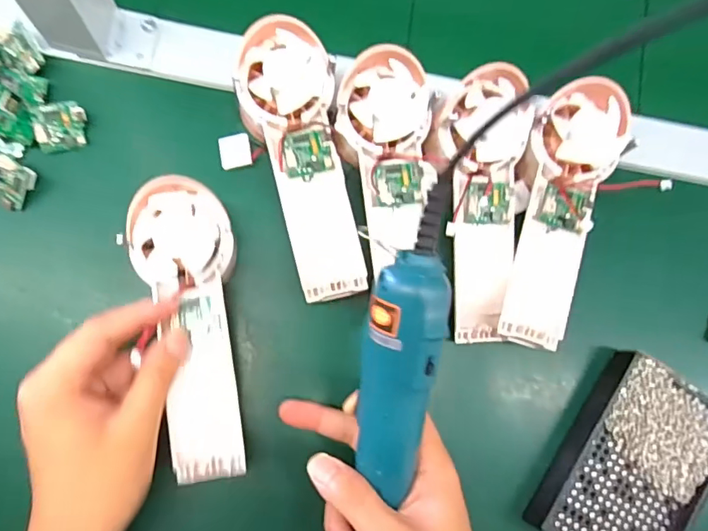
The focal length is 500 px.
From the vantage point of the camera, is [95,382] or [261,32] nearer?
[95,382]

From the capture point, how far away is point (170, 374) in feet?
0.929

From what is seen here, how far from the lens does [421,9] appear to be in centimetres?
71.5

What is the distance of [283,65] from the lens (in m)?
0.326

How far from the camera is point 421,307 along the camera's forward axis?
0.237m

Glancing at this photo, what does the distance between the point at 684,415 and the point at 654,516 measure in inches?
2.78

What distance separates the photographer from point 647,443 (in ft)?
1.140

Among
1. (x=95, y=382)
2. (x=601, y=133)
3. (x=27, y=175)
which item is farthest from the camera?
(x=601, y=133)

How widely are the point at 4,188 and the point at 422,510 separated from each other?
1.084 ft

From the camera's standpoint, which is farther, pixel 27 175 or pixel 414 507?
pixel 27 175

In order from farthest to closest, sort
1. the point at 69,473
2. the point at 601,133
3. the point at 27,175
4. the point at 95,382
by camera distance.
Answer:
the point at 601,133, the point at 27,175, the point at 95,382, the point at 69,473

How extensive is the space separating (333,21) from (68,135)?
486 millimetres

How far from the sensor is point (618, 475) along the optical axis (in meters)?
0.346

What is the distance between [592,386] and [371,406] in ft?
0.635

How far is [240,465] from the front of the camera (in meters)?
0.292

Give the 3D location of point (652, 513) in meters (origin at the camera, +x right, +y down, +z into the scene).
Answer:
(0.201, 0.168, 0.345)

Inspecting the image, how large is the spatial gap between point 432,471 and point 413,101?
22.6 centimetres

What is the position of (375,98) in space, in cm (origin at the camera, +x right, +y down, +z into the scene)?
(1.3, -10.7, 33.4)

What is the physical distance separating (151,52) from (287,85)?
114 mm

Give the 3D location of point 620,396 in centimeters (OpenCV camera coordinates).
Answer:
(18.1, 9.0, 35.1)

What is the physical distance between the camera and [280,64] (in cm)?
32.6

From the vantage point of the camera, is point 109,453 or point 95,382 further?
point 95,382

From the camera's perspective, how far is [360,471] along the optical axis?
0.873 ft
